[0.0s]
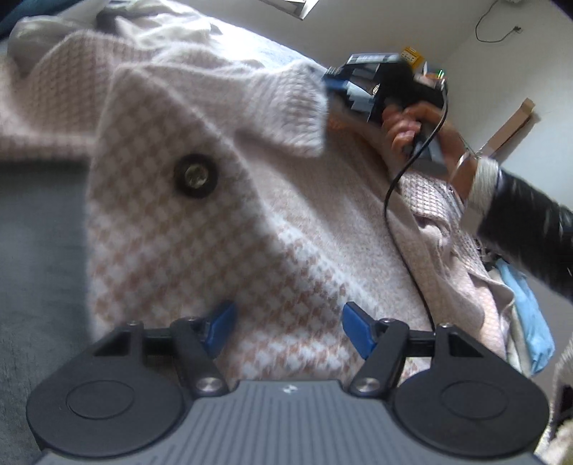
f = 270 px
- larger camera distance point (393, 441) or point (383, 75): Point (383, 75)
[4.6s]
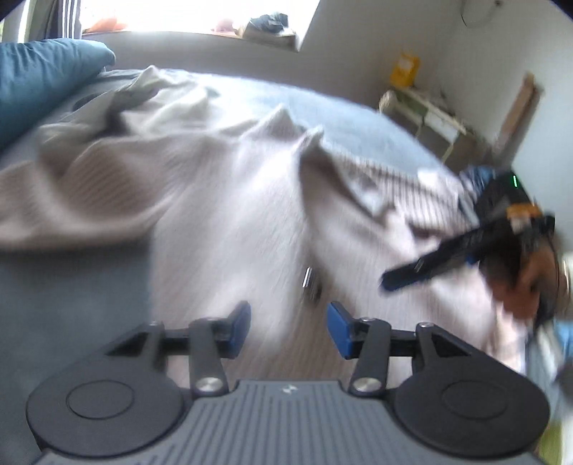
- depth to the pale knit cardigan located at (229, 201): 375 mm
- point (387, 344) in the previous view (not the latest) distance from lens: 89 mm
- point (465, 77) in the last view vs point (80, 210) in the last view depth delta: 1336 mm
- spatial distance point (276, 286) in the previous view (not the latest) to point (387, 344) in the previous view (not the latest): 97 mm
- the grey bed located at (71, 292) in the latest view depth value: 220 mm
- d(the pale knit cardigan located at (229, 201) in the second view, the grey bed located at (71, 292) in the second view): 247 mm
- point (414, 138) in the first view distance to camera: 283 mm
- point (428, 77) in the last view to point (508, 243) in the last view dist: 2457 mm
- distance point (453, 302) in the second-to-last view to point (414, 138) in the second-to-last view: 240 mm
